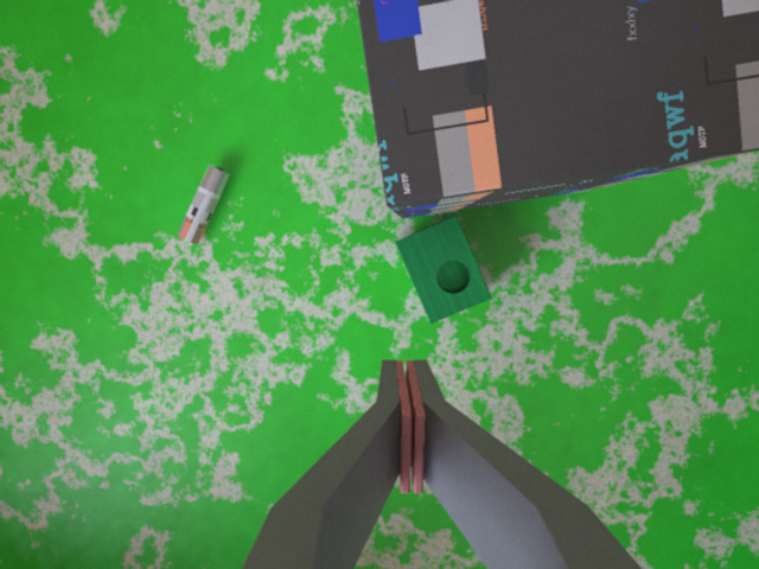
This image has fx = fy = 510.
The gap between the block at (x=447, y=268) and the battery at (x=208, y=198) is 14.9 cm.
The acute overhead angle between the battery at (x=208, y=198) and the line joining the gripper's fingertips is 63 deg.
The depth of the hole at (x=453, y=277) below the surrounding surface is 2.7 cm.
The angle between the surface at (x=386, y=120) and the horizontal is 0 deg.
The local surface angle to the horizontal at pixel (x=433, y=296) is 0 deg.
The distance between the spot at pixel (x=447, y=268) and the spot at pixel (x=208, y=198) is 20.4 cm.
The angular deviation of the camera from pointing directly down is 7 deg.
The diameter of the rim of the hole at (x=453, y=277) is 2.5 cm.
